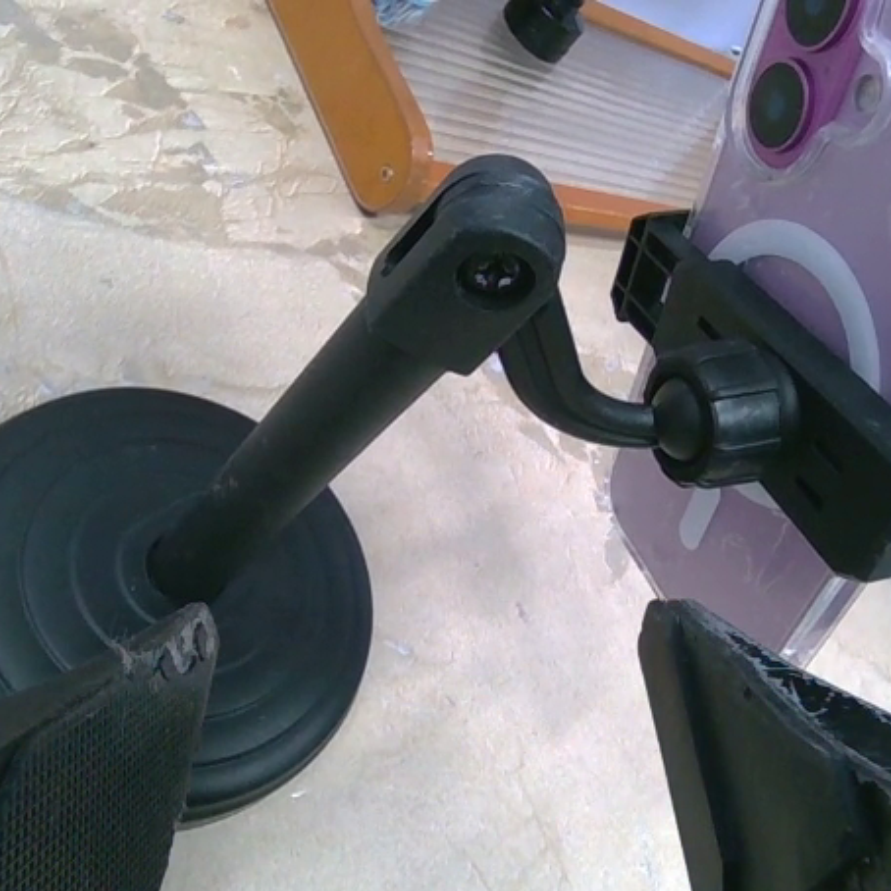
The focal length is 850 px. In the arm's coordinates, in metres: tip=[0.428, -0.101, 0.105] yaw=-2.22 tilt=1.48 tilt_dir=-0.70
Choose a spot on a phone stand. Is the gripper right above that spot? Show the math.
Phone stand: at (132, 505)
Going straight down, the gripper lands at: (270, 745)
Gap right in the picture ≈ -0.046 m
Gap up in the picture ≈ 0.048 m
Picture right, in the arm's axes = (cos(yaw), sin(yaw)) = (cos(-2.22), sin(-2.22)) = (-0.605, -0.797)
Picture up, in the arm's axes = (-sin(yaw), cos(yaw)) = (0.797, -0.605)
Move = gap right * picture right + gap up * picture up = -0.046 * (-0.605, -0.797) + 0.048 * (0.797, -0.605) = (0.066, 0.008) m
Goal = tip + move = (0.428, -0.101) + (0.066, 0.008) = (0.494, -0.093) m
Distance to move = sqrt(0.066^2 + 0.008^2) = 0.066 m
Lined up (within 0.02 m)? 0.066 >= 0.02, so no
